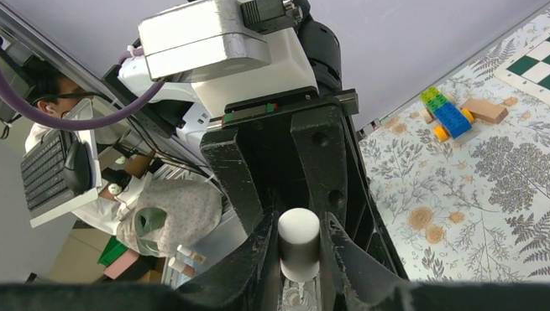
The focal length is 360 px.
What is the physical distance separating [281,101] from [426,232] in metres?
0.421

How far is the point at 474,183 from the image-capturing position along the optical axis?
507mm

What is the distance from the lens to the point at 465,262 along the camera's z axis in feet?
1.451

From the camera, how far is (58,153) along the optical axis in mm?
782

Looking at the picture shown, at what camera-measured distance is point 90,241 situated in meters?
2.793

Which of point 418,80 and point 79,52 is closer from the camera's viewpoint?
point 79,52

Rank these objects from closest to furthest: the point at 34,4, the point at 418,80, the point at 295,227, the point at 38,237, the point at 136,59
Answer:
the point at 295,227, the point at 136,59, the point at 34,4, the point at 418,80, the point at 38,237

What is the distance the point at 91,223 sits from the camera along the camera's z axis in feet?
4.951

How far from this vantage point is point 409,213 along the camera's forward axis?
0.553 metres

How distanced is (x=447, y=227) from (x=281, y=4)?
0.460 metres

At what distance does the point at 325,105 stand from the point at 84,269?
117.31 inches

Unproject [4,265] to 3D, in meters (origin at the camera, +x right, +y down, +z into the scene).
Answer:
(-1.418, 0.581, 1.970)

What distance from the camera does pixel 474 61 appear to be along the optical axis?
0.675 m

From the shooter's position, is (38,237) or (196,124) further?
(38,237)

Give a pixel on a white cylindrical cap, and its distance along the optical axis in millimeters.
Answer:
[298, 240], 124 millimeters

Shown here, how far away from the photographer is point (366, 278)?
0.075 m

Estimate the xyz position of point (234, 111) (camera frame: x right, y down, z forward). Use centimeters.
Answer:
(-2.0, -2.2, 18.8)
